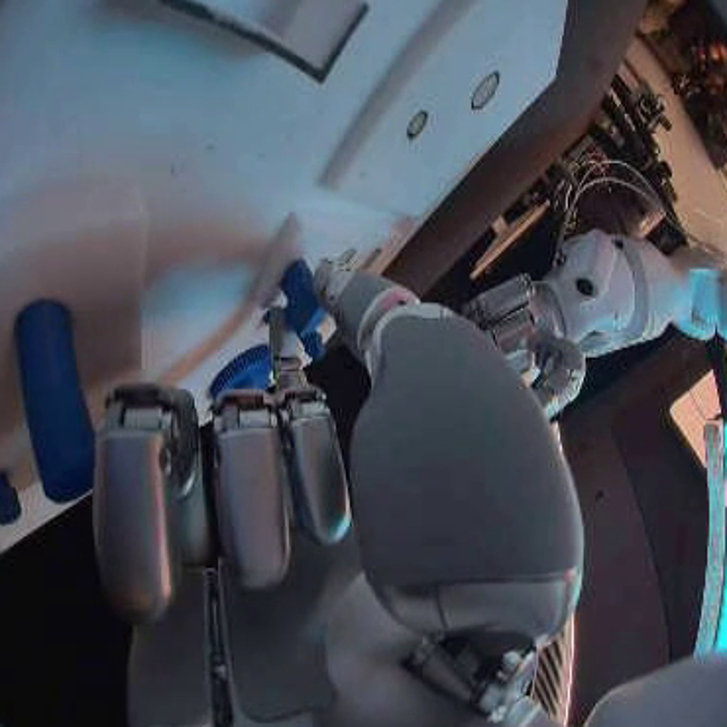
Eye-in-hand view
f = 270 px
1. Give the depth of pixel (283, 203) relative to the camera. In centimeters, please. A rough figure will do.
10
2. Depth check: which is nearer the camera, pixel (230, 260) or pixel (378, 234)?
pixel (230, 260)
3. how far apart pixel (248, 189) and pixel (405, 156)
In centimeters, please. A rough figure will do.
8
